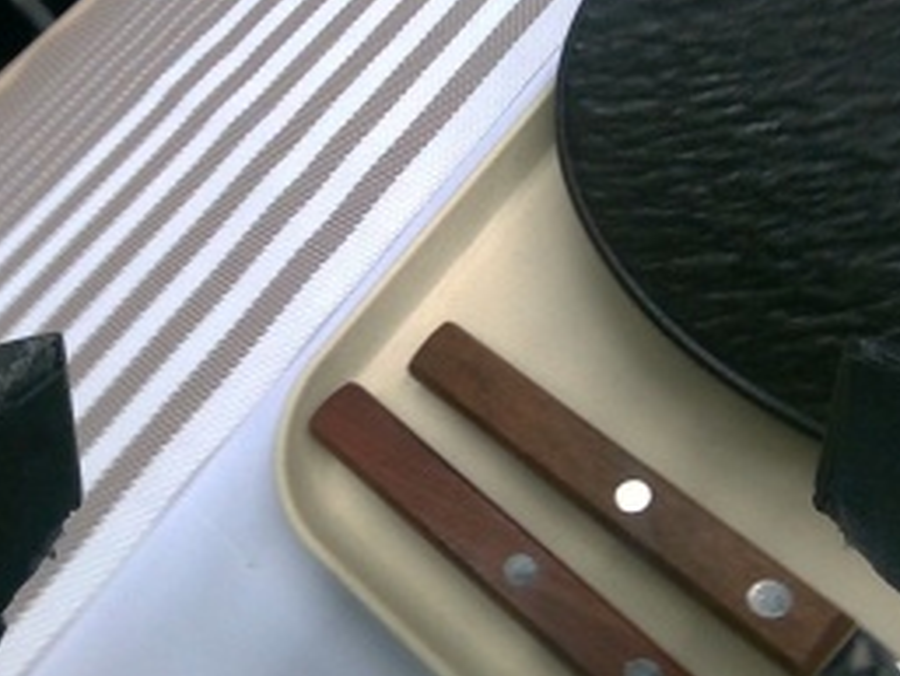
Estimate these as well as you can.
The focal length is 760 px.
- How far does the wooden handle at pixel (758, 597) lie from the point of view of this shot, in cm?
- roughly 12.2 cm
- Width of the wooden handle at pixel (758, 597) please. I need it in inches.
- roughly 0.5 in
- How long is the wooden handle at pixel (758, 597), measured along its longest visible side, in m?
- roughly 0.094 m
